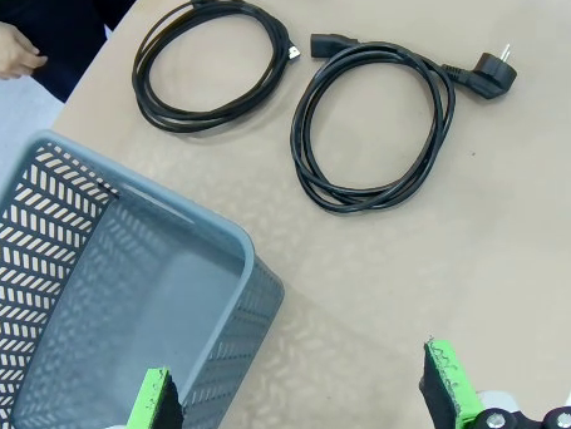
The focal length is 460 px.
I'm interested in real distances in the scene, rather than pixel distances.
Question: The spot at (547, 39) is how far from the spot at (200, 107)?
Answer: 360 mm

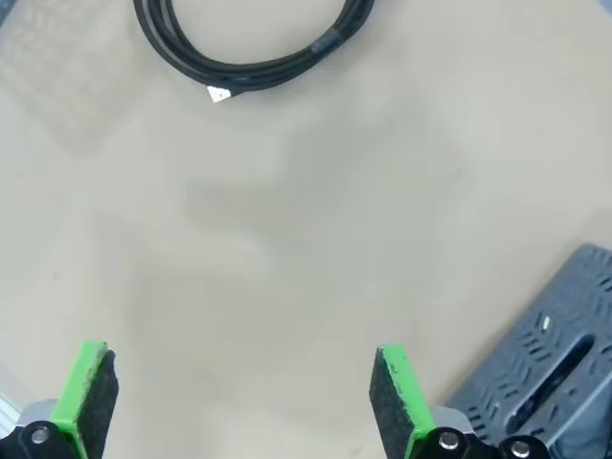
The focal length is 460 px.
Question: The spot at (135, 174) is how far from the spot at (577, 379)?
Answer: 320 mm

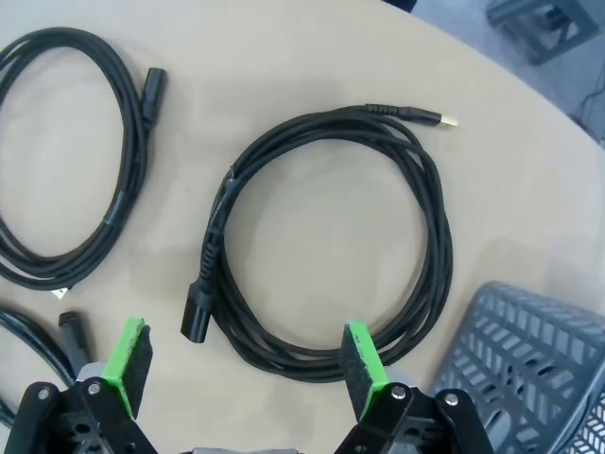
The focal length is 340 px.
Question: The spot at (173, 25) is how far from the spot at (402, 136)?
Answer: 160 mm

